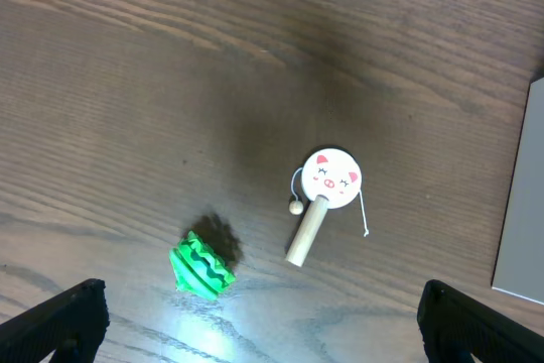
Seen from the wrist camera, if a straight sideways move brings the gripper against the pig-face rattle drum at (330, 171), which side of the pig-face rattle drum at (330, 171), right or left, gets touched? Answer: Left.
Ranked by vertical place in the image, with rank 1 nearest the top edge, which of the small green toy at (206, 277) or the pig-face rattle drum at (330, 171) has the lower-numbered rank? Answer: The pig-face rattle drum.
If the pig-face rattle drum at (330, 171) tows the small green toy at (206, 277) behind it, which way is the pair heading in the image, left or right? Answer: Right.
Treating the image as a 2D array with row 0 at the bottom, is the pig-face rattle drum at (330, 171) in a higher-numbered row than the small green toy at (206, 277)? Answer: Yes.
